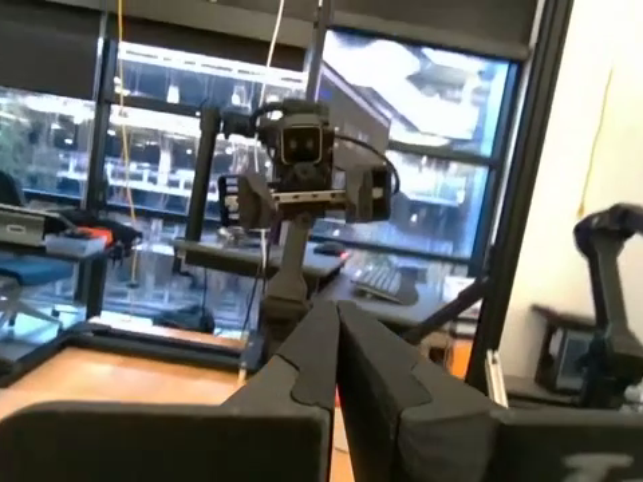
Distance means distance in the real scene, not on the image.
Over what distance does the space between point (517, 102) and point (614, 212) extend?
299.7 centimetres

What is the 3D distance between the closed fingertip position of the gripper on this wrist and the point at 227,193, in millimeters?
381

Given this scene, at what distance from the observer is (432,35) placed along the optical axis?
334.4 cm

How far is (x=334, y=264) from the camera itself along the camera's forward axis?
1.35 m

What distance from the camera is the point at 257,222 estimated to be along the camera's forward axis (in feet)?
1.50

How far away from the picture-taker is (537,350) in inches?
131.00

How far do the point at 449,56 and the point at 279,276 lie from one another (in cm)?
343.8

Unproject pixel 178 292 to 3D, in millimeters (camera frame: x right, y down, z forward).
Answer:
(-1166, 421, 3456)

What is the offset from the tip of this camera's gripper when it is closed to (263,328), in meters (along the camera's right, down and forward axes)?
(-0.109, 0.137, 0.661)

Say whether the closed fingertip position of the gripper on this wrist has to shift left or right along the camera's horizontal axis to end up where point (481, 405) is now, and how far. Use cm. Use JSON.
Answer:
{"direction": "right", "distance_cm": 1.8}

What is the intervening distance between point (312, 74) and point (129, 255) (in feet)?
5.99

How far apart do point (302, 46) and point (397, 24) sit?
29.26 inches

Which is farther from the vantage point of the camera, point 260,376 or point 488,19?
point 488,19

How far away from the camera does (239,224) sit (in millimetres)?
465

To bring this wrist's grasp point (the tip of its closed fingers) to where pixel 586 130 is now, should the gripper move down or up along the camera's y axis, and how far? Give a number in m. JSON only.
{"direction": "up", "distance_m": 0.748}

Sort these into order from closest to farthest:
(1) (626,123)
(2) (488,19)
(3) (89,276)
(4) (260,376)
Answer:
(4) (260,376)
(3) (89,276)
(1) (626,123)
(2) (488,19)

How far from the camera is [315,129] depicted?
478 millimetres

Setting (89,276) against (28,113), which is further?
(28,113)

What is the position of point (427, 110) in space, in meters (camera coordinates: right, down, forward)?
(0.872, -1.080, 3.647)

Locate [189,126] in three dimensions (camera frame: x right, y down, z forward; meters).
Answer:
(-1.085, -0.935, 3.488)

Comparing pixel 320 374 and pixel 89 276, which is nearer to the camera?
pixel 320 374

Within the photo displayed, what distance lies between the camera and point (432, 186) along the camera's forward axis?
12.110ft

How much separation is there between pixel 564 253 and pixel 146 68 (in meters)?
3.48

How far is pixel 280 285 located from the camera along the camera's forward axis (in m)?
0.77

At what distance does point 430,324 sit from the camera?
2.559ft

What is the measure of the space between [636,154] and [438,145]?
1.33 meters

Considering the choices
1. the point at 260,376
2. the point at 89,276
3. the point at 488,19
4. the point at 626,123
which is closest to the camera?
the point at 260,376
